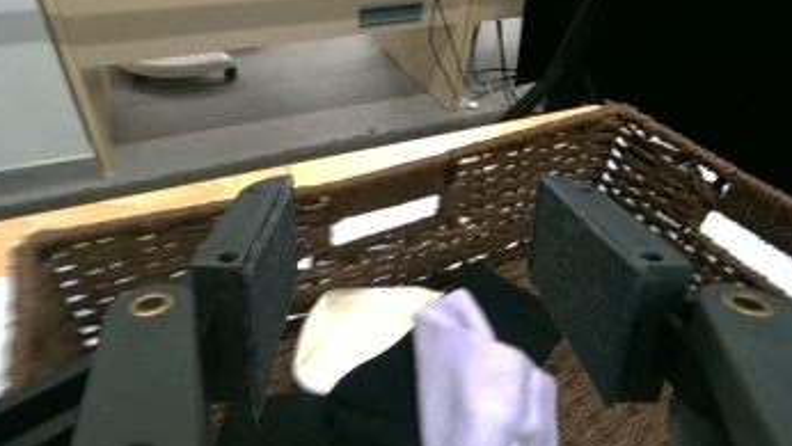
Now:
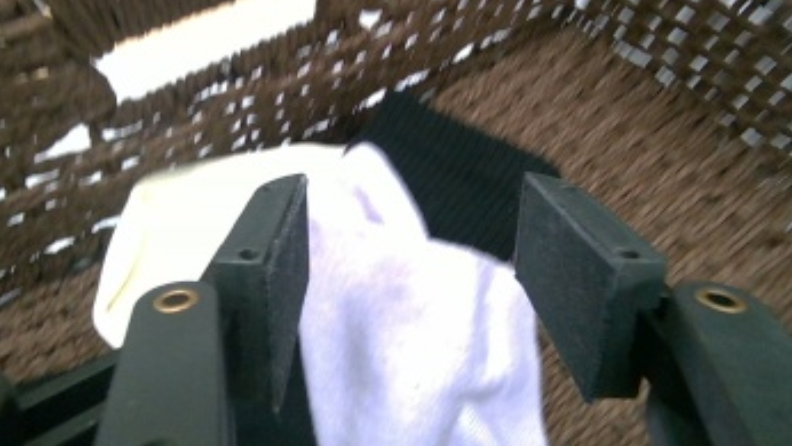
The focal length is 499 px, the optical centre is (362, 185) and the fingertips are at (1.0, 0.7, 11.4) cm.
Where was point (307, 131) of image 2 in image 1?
[413, 280]
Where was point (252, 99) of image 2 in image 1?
[394, 255]
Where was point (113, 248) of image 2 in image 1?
[306, 329]
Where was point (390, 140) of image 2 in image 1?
[472, 289]
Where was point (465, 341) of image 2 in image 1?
[516, 401]
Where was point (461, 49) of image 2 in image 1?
[511, 242]
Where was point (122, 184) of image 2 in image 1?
[316, 292]
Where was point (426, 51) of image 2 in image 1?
[491, 241]
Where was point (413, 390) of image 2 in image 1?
[488, 421]
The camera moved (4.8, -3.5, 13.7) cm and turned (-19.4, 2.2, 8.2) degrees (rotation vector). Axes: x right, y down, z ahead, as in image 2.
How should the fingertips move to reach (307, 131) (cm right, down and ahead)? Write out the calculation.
Same point in image 1: (413, 280)
Lens distortion: small
With the camera's turn undone = (413, 280) rotated by (19.4, -2.2, -8.2) degrees = (394, 103)
Shift in x = 394 - 307 = 87 px
Pixels from centre = 394 - 362 = 32 px
Depth = (focal length × move right - pixels from centre × move ahead) / shift = (499 × 4.8 - 32 × 13.7) / 87 = (2395.2 - 438.4) / 87 = 1956.8 / 87 = 22.5 cm
Right of the camera = (x - centre x) × depth / focal length = (307 - 362) × 22.5 / 499 = -2.5 cm
Down from the camera = (y - centre y) × depth / focal length = (131 - 185) × 22.5 / 499 = -2.4 cm
Offset = (right, down, depth) - fingertips = (-2.5, -2.4, 22.5) - (1.0, 0.7, 11.4) = (-3.5, -3.1, 11.1) cm
If I closed now, would that point be between the fingertips? no
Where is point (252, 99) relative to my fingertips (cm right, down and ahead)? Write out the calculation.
Same point in image 1: (394, 255)
Lens distortion: small
With the camera's turn undone = (394, 255) rotated by (19.4, -2.2, -8.2) degrees = (372, 81)
Shift in x = 372 - 252 = 120 px
Pixels from centre = 372 - 362 = 10 px
Depth = (focal length × move right - pixels from centre × move ahead) / shift = (499 × 4.8 - 10 × 13.7) / 120 = (2395.2 - 137) / 120 = 2258.2 / 120 = 18.8 cm
Right of the camera = (x - centre x) × depth / focal length = (252 - 362) × 18.8 / 499 = -4.1 cm
Down from the camera = (y - centre y) × depth / focal length = (99 - 185) × 18.8 / 499 = -3.2 cm
Offset = (right, down, depth) - fingertips = (-4.1, -3.2, 18.8) - (1.0, 0.7, 11.4) = (-5.1, -3.9, 7.4) cm
If I closed now, would that point be between the fingertips? no
